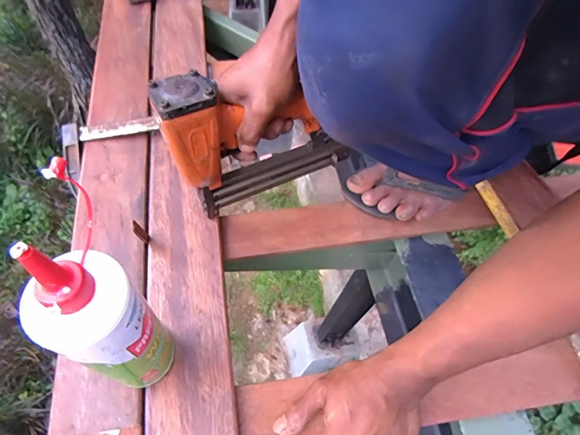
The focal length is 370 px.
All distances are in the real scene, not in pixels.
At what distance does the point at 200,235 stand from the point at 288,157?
149 mm

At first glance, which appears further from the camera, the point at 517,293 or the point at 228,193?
the point at 228,193

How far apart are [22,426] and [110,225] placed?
2.000 metres

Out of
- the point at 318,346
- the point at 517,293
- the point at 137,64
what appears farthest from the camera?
the point at 318,346

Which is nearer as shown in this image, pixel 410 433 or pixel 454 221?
pixel 410 433

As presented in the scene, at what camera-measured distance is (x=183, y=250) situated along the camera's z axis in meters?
0.452

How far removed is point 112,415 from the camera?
35.5cm

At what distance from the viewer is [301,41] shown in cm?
20.3

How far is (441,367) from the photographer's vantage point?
1.128 ft

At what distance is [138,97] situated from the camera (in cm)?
57.1

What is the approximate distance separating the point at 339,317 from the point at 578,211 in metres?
1.615

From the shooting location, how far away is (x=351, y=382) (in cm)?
37.4

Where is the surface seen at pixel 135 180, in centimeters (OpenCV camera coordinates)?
(-21.1, -5.1, 49.6)

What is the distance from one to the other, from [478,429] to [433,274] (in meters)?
0.178

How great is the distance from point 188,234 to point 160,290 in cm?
7.8

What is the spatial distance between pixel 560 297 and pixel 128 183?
47.8 centimetres

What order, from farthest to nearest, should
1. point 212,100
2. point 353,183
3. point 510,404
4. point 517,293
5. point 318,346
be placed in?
point 318,346 → point 353,183 → point 510,404 → point 212,100 → point 517,293

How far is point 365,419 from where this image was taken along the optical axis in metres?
0.354

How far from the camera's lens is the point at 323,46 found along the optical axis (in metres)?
0.183

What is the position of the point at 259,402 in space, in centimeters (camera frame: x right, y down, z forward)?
(-3.3, 19.4, 39.0)

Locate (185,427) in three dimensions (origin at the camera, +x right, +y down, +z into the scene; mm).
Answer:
(-101, 203, 355)

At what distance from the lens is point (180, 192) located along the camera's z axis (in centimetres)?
49.1

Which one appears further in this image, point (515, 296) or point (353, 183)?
point (353, 183)
